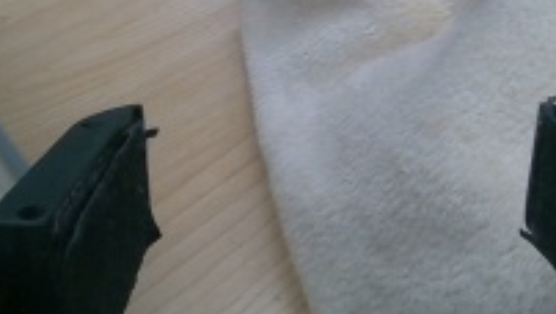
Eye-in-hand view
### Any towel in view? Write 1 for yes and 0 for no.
1

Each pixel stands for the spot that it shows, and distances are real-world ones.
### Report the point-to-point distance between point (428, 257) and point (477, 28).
Roughly 83 millimeters in a straight line.

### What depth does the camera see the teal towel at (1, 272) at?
I can't tell, because I don't see any teal towel.

